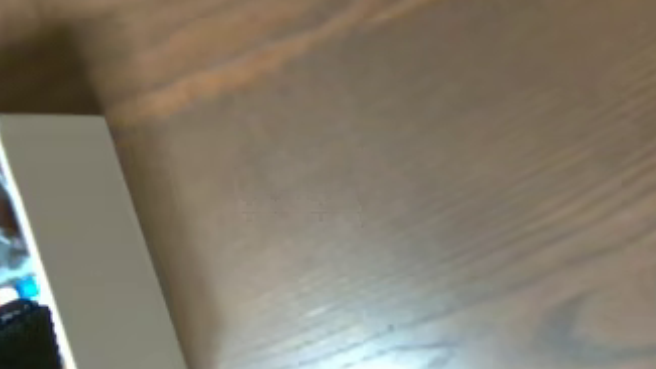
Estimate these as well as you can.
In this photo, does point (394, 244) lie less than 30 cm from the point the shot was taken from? No
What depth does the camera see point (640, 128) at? Looks like 34.2 cm.
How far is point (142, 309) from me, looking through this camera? It's about 35.8 cm away.
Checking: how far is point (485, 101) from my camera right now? I'd estimate 35.3 cm.
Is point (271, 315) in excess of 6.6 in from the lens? Yes
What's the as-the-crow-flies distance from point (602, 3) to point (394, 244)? That's roughly 17.4 cm.
